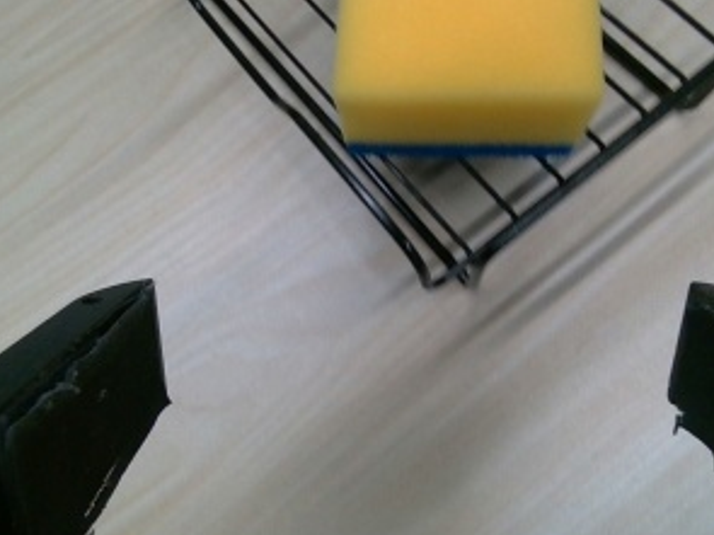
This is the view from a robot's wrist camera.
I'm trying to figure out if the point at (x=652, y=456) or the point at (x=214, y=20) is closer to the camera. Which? The point at (x=652, y=456) sits closer.
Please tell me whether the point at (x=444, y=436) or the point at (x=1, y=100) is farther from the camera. It's the point at (x=1, y=100).
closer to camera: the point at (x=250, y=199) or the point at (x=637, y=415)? The closer one is the point at (x=637, y=415).
